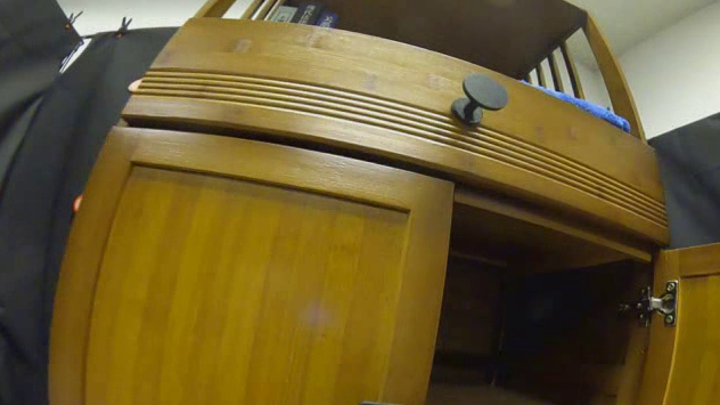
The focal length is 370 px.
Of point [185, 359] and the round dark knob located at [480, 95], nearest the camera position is point [185, 359].
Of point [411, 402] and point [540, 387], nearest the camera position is point [411, 402].
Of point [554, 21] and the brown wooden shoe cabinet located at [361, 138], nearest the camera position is the brown wooden shoe cabinet located at [361, 138].
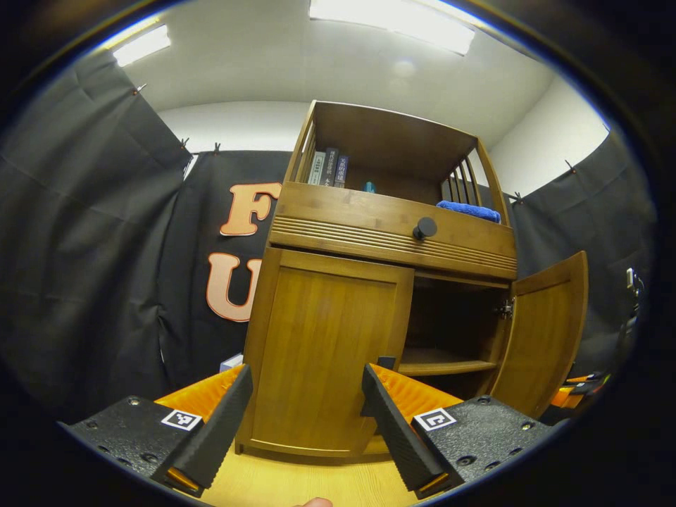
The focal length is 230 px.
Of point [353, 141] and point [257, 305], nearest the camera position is point [257, 305].
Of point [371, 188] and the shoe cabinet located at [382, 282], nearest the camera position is the shoe cabinet located at [382, 282].
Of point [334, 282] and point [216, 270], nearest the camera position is point [334, 282].
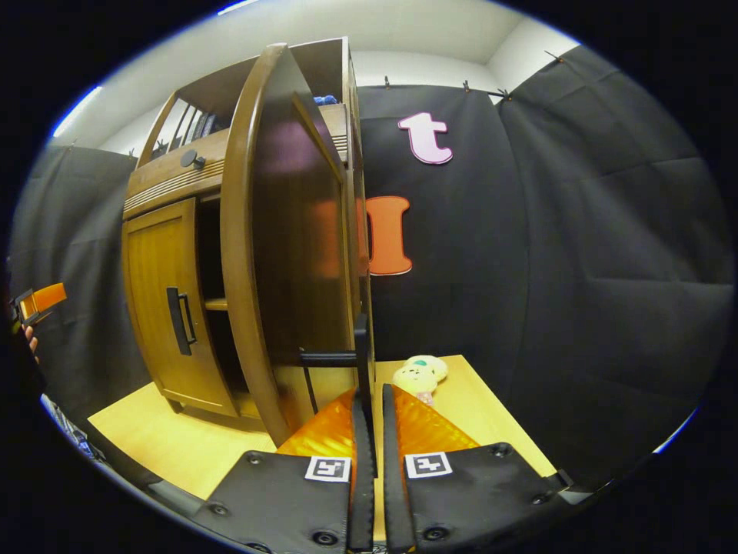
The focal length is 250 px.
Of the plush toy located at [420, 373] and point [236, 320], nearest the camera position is point [236, 320].
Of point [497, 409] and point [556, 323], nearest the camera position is point [497, 409].
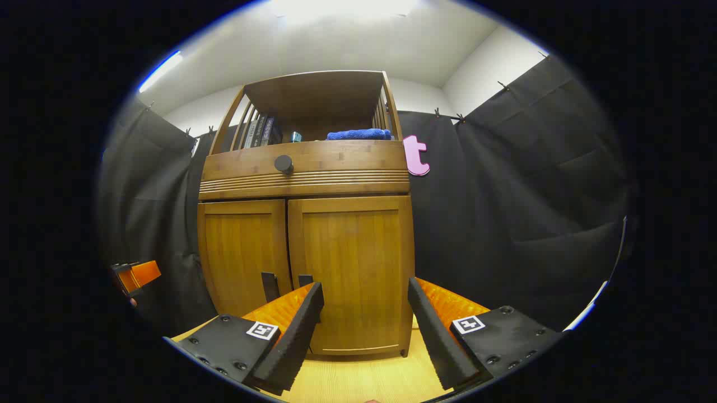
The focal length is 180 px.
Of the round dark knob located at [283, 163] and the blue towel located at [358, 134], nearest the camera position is the round dark knob.
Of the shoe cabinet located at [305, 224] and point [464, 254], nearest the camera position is the shoe cabinet located at [305, 224].
